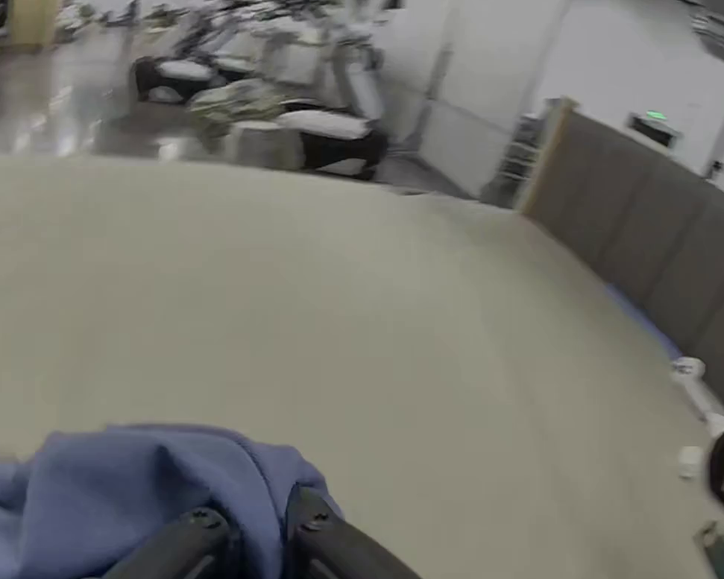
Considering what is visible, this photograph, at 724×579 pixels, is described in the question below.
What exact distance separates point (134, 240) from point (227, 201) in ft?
0.664

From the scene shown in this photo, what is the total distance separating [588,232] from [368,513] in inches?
37.52

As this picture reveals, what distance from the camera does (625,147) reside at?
893mm

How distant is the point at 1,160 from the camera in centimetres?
54.4

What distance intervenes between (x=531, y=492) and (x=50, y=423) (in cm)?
41.6

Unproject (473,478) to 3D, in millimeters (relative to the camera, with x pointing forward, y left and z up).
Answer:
(347, -105, -164)

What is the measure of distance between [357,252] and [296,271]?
5.19 inches

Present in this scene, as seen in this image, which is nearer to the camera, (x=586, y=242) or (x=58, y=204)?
(x=58, y=204)

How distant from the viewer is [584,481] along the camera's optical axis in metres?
0.388

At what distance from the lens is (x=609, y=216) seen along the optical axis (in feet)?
3.083

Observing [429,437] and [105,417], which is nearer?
[105,417]

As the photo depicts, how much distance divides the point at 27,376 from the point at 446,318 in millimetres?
480

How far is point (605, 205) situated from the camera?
945 mm

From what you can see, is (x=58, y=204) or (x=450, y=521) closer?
(x=450, y=521)

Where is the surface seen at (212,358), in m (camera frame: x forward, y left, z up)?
(0.357, 0.132, -0.062)

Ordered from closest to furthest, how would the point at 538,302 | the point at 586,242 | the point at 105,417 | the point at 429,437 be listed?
the point at 105,417
the point at 429,437
the point at 538,302
the point at 586,242

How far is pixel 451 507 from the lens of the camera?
0.315m

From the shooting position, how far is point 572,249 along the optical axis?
40.39 inches

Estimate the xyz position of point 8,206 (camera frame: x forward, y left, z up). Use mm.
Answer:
(439, 482, 127)

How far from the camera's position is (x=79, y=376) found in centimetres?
28.2

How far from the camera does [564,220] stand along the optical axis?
1045 millimetres

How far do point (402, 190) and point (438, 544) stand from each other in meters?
0.846

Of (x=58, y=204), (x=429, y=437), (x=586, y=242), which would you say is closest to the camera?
(x=429, y=437)
